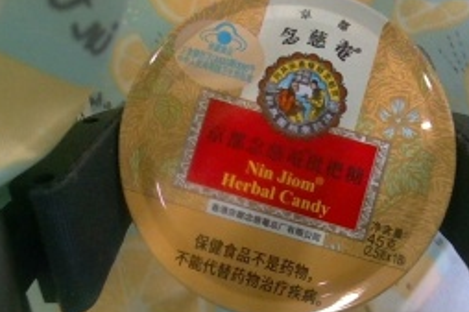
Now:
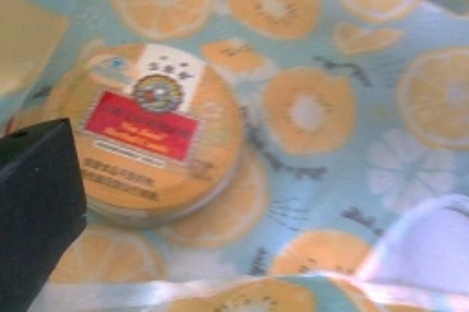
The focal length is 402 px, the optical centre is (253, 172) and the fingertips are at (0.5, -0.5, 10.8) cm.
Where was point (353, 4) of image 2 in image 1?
out of view
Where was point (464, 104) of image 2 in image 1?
out of view
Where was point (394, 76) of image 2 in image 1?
[466, 58]
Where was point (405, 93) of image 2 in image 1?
out of view
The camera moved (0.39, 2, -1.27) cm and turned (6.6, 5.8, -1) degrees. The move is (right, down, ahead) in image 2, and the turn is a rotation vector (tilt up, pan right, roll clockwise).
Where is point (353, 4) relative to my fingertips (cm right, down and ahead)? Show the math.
Match in image 1: out of view, so can't triangulate
Depth by eye ≈ 20.9 cm
Right of the camera = (x − centre x) × depth ÷ focal length = (353 − 253) × 20.9 ÷ 402 = 5.2 cm
Down from the camera = (y − centre y) × depth ÷ focal length = (4 − 172) × 20.9 ÷ 402 = -8.7 cm
Offset = (right, down, depth) − fingertips = (5.2, -8.7, 20.9) − (0.5, -0.5, 10.8) = (4.7, -8.2, 10.1) cm
Between the fingers? no
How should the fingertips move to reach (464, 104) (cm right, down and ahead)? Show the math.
Match in image 1: out of view, so can't triangulate
Depth by eye ≈ 18.7 cm
Right of the camera = (x − centre x) × depth ÷ focal length = (464 − 253) × 18.7 ÷ 402 = 9.8 cm
Down from the camera = (y − centre y) × depth ÷ focal length = (104 − 172) × 18.7 ÷ 402 = -3.2 cm
Offset = (right, down, depth) − fingertips = (9.8, -3.2, 18.7) − (0.5, -0.5, 10.8) = (9.3, -2.7, 7.9) cm
Between the fingers? no
